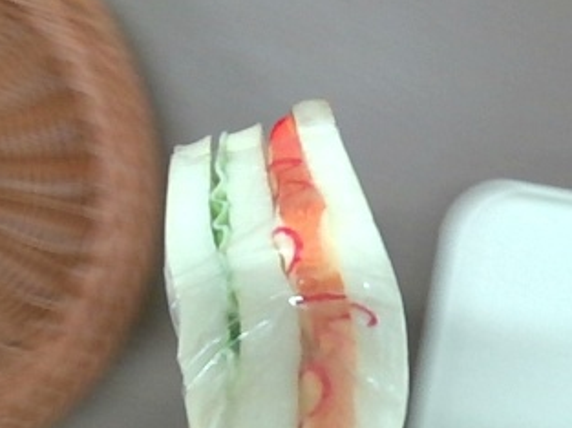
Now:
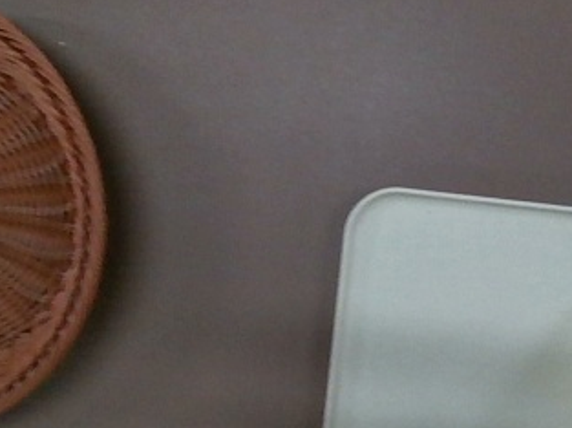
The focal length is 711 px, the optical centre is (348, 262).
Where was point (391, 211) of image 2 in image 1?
[506, 212]
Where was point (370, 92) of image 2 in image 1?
[488, 61]
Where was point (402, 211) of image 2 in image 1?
[520, 213]
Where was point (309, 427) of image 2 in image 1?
out of view
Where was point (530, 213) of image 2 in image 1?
out of view
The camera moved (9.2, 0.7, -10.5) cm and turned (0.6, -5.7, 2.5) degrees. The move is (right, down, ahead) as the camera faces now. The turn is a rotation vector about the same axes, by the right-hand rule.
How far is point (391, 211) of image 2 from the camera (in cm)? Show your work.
In image 1: (506, 212)
Lens distortion: small
With the camera's turn undone = (506, 212) rotated by (-0.6, 5.7, -2.5) degrees = (580, 210)
Disparity in x = 580 - 391 = 189 px
Pixels from centre = 580 - 348 = 232 px
Depth = (focal length * move right - pixels from centre * move ahead) / disparity = (711 * 9.2 - 232 * (-10.5)) / 189 = (6541.2 - (-2436)) / 189 = 8977.2 / 189 = 47.5 cm
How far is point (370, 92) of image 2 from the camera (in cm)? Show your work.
In image 1: (488, 61)
Lens distortion: small
With the camera's turn undone = (488, 61) rotated by (-0.6, 5.7, -2.5) degrees = (554, 57)
Disparity in x = 554 - 370 = 184 px
Pixels from centre = 554 - 348 = 206 px
Depth = (focal length * move right - pixels from centre * move ahead) / disparity = (711 * 9.2 - 206 * (-10.5)) / 184 = (6541.2 - (-2163)) / 184 = 8704.2 / 184 = 47.3 cm
